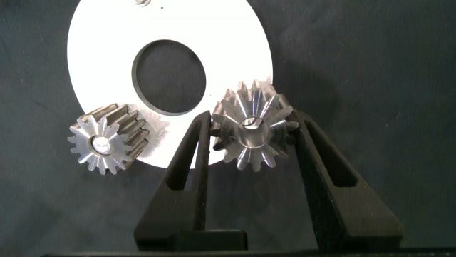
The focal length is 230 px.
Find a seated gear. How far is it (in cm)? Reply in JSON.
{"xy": [107, 145], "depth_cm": 14.5}
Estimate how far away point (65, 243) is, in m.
0.23
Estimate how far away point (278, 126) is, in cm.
10.7
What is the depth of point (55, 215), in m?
0.22
